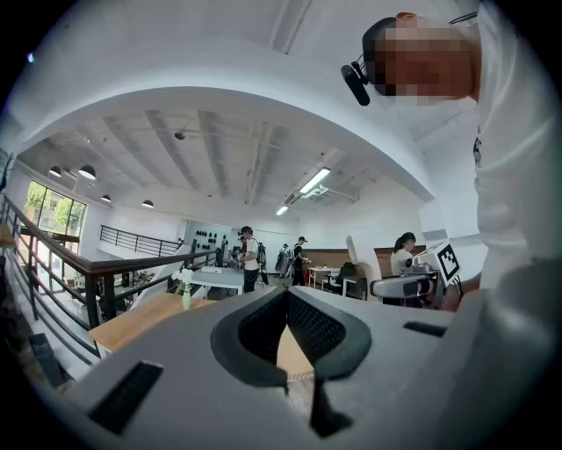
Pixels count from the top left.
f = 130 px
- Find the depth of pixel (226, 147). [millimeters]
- 3035 millimeters
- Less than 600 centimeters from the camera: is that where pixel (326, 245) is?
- Yes
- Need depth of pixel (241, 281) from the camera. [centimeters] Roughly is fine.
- 175 centimeters
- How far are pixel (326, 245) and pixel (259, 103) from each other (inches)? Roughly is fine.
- 176 inches
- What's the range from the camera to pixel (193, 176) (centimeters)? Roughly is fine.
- 474 centimeters
